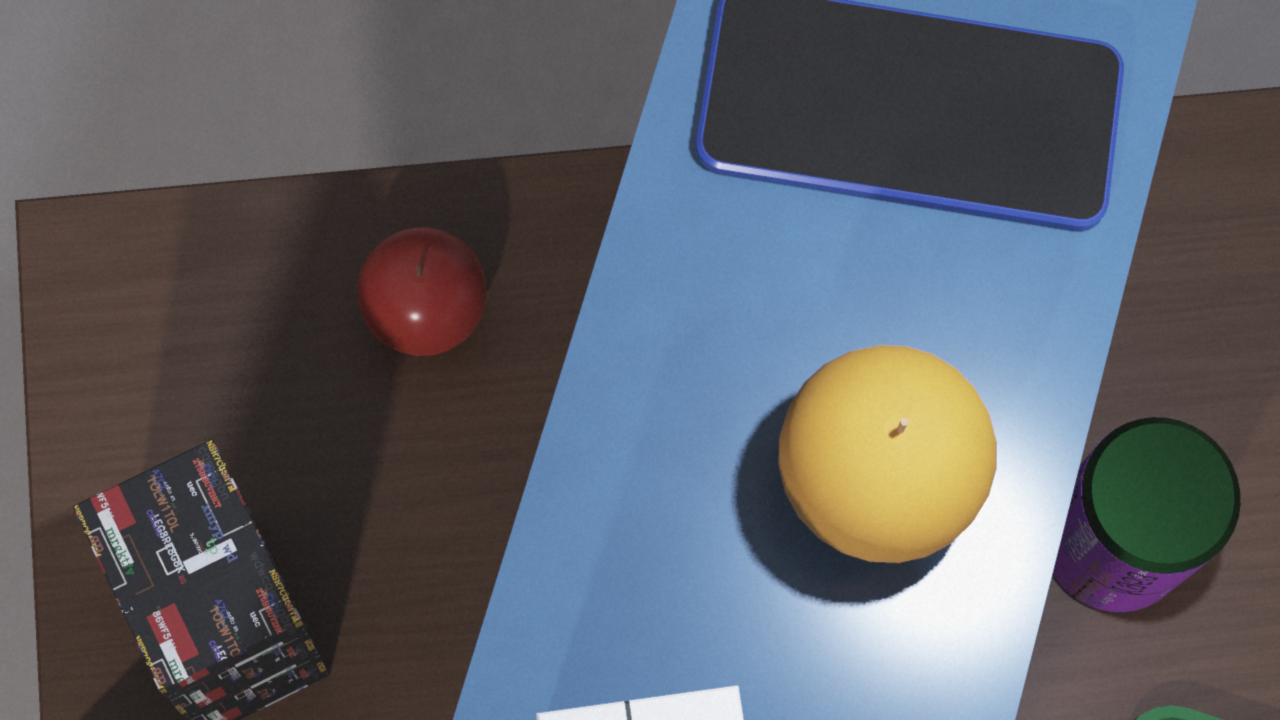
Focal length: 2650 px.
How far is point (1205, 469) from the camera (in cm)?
122.3
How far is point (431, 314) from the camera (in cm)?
128.8
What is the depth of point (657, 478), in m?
0.904
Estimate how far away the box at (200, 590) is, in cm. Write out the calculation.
True span ~ 6.7 cm
Opposite edges: (129, 626), (271, 556)
Span in the image = sqrt((271 - 129)**2 + (626 - 556)**2) = 158 px
Distance = focal length * true span / span in the image = 2650 * 6.7 / 158 = 112.4 cm
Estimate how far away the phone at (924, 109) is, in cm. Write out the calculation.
True span ~ 14.6 cm
Opposite edges: (707, 74), (1115, 140)
Span in the image = sqrt((1115 - 707)**2 + (140 - 74)**2) = 413 px
Distance = focal length * true span / span in the image = 2650 * 14.6 / 413 = 93.7 cm
